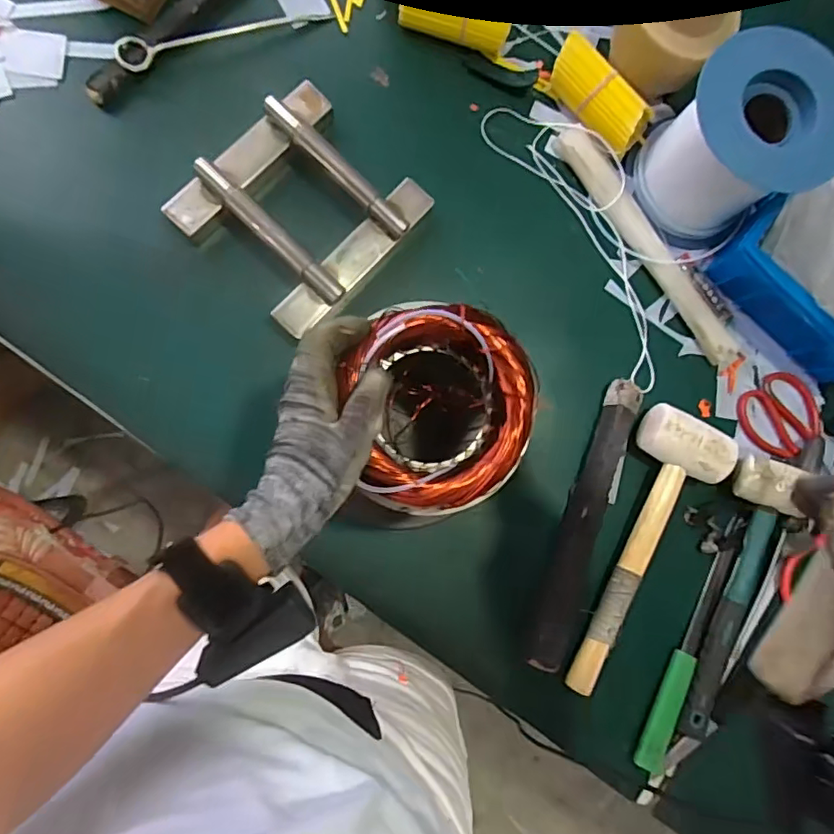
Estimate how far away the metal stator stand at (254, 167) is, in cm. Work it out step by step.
Opposite edges: (196, 159), (343, 302)
True size ≈ 19.9 cm
Size in pixels = √((343 − 196)² + (302 − 159)²) = 205 px
Focal length ≈ 560 px
Distance = focal length × true size / size in pixels = 560 × 19.9 / 205 = 54.4 cm
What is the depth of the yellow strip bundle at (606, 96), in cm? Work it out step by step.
Opposite edges: (557, 55), (639, 137)
True size ≈ 12.4 cm
Size in pixels = √((639 − 557)² + (137 − 55)²) = 116 px
Distance = focal length × true size / size in pixels = 560 × 12.4 / 116 = 59.9 cm
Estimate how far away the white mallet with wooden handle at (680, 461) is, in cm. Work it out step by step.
Opposite edges: (723, 432), (565, 682)
True size ≈ 28.8 cm
Size in pixels = √((723 − 565)² + (682 − 432)²) = 296 px
Distance = focal length × true size / size in pixels = 560 × 28.8 / 296 = 54.5 cm
